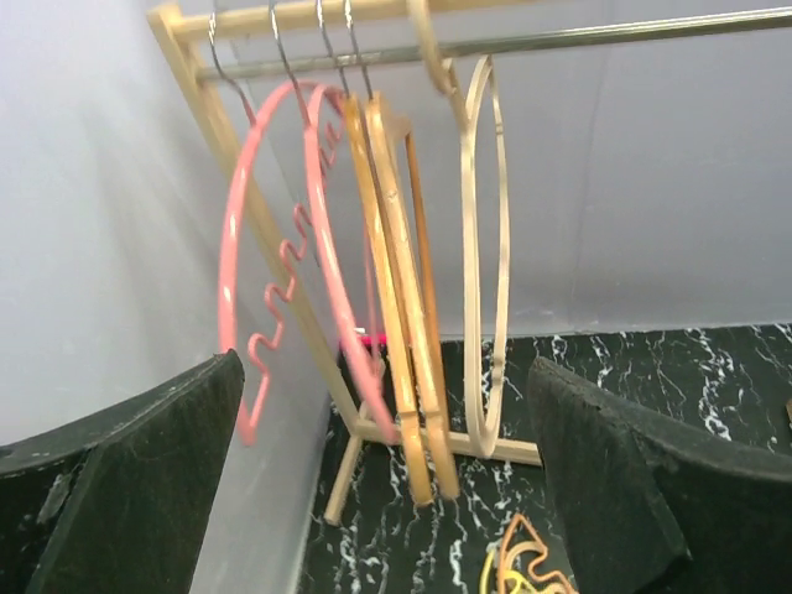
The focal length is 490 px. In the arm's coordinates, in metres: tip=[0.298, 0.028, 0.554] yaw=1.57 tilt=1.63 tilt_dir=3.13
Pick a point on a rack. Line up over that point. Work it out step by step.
Rack: at (180, 34)
Spot straight below the gripper: below the image
Offset right in the image: about -0.139 m
Offset up in the image: about 0.272 m
Image right, in the arm's axes = (cos(yaw), sin(yaw)) = (cos(1.57), sin(1.57)) = (0.001, 1.000)
Image up, in the arm's axes = (-sin(yaw), cos(yaw)) = (-1.000, 0.001)
Move = offset right * image right + offset up * image up = -0.139 * (0.001, 1.000) + 0.272 * (-1.000, 0.001) = (-0.272, -0.139) m
New position = tip + move = (0.298, 0.028) + (-0.272, -0.139) = (0.026, -0.111) m
Length of the move = sqrt((-0.272)^2 + (-0.139)^2) = 0.305 m
Lined up to begin with (within 0.02 m)? 0.305 >= 0.02, so no
